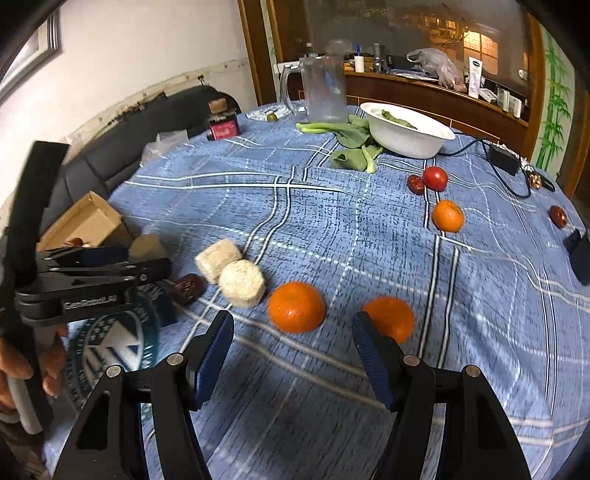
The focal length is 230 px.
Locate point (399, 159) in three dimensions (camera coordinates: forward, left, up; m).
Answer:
(0.276, -0.154, 0.135)

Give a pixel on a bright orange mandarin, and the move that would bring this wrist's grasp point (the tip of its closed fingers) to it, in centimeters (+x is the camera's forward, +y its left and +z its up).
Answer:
[297,307], offset (-0.2, -0.2, 0.7)

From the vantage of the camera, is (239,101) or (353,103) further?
(239,101)

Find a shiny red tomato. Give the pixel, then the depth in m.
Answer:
(435,178), 0.213 m

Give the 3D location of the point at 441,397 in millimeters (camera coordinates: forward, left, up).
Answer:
(58, -56, -53)

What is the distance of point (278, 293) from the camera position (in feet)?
0.446

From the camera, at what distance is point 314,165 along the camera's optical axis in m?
0.277

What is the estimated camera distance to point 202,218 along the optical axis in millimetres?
236

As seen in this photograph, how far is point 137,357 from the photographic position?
0.441 feet

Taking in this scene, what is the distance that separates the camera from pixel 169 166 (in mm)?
318

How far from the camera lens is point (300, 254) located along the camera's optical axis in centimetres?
18.2

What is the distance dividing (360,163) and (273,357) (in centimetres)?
24.7

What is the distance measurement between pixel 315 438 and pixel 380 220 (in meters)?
0.158

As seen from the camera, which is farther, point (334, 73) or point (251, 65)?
point (251, 65)

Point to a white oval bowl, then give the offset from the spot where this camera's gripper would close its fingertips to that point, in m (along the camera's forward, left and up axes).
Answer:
[406, 142], offset (0.122, -0.154, 0.188)

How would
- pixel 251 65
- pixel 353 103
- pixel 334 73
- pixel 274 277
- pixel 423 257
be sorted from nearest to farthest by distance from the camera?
pixel 423 257 < pixel 274 277 < pixel 334 73 < pixel 353 103 < pixel 251 65

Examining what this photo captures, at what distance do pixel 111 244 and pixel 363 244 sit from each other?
263 millimetres

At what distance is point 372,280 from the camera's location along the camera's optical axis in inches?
6.26

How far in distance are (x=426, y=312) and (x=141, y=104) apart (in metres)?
1.496

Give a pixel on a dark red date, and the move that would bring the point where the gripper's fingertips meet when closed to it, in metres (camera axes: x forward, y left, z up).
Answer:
(189,288), offset (0.031, 0.079, 0.011)

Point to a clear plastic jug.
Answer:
[326, 92]

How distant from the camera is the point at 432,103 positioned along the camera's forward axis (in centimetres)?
55.8
